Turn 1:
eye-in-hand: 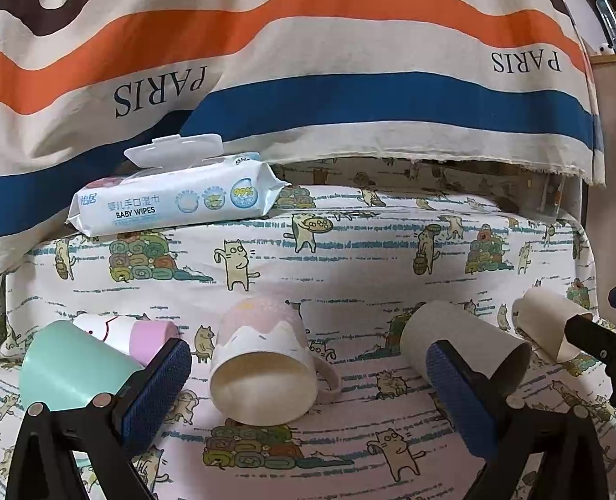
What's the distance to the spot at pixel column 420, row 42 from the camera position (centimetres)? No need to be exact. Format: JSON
{"value_cm": 25}
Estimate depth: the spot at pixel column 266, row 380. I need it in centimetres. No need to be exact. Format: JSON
{"value_cm": 19}
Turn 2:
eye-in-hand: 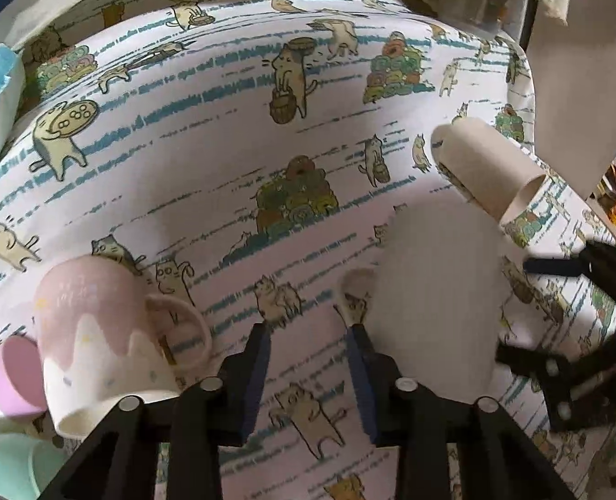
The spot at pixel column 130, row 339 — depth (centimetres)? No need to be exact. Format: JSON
{"value_cm": 11}
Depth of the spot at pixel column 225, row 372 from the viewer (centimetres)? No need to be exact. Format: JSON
{"value_cm": 8}
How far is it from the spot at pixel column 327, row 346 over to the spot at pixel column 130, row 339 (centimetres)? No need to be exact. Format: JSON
{"value_cm": 12}
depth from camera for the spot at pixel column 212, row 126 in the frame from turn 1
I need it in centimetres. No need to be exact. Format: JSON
{"value_cm": 29}
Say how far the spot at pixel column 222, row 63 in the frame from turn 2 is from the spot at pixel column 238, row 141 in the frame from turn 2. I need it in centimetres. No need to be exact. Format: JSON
{"value_cm": 5}
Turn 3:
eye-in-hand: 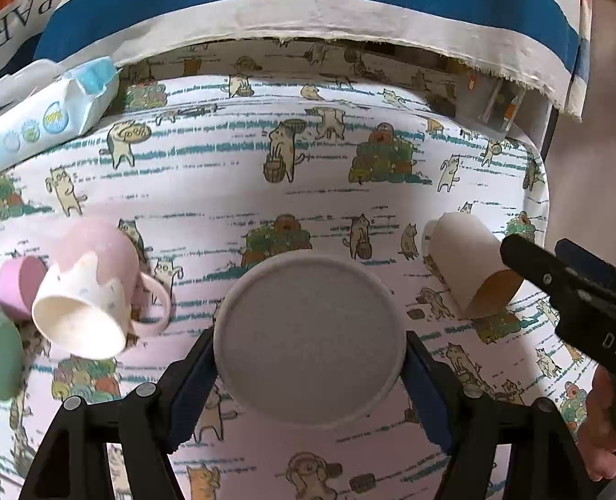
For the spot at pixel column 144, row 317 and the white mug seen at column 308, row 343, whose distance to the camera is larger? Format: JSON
{"value": "spot at pixel column 144, row 317"}
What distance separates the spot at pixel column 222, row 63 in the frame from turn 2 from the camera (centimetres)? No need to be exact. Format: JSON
{"value_cm": 11}
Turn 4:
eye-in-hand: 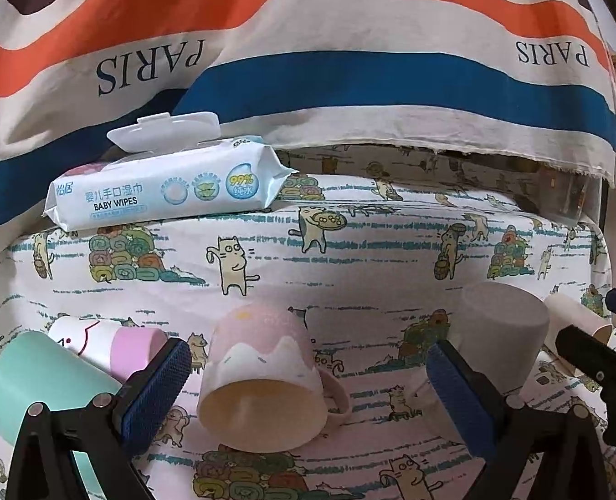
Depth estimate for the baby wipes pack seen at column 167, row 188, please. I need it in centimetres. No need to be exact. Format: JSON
{"value_cm": 18}
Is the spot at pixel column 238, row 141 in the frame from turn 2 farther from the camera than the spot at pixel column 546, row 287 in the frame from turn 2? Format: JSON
{"value": false}
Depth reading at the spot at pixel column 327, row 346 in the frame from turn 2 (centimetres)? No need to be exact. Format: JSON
{"value_cm": 17}
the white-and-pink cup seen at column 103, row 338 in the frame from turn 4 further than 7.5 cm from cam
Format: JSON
{"value": true}
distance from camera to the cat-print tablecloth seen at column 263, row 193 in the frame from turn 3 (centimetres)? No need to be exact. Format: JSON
{"value_cm": 24}
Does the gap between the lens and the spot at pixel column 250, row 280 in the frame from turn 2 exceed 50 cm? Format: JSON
{"value": false}
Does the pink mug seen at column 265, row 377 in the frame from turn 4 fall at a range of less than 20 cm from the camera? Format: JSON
{"value": true}
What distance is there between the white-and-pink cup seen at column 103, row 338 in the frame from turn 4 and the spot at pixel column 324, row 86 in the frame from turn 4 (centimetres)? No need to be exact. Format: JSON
{"value_cm": 31}
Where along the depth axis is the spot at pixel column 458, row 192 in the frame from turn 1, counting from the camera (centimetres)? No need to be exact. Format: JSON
{"value_cm": 42}
